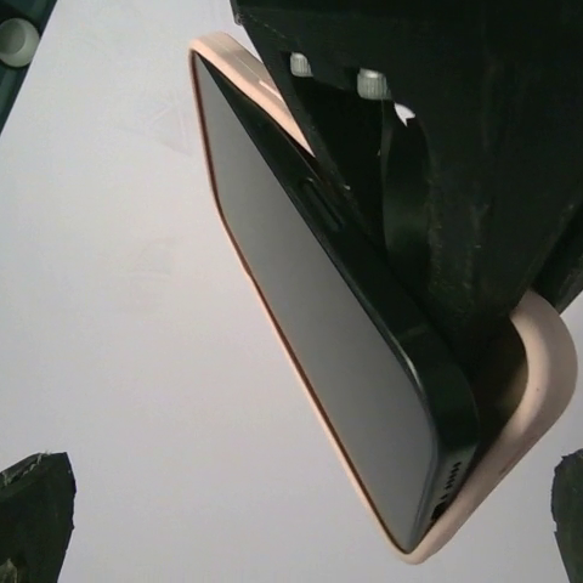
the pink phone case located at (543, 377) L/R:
right
